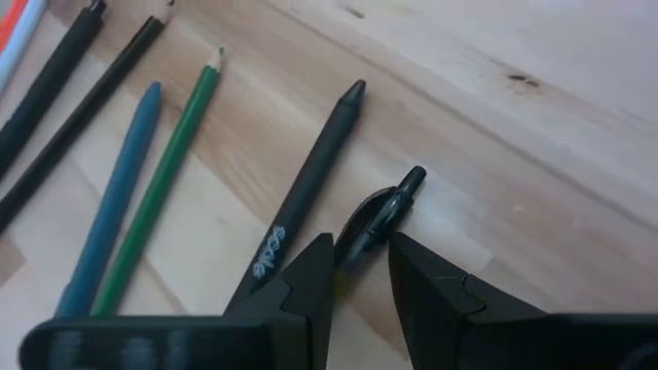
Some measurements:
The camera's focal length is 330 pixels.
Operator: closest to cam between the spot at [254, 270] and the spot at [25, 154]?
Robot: spot at [254, 270]
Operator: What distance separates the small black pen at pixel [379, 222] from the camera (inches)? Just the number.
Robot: 4
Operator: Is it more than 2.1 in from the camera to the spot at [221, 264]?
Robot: Yes
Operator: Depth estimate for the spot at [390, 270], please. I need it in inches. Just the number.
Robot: 4
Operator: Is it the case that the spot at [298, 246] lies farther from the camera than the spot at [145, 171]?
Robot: No
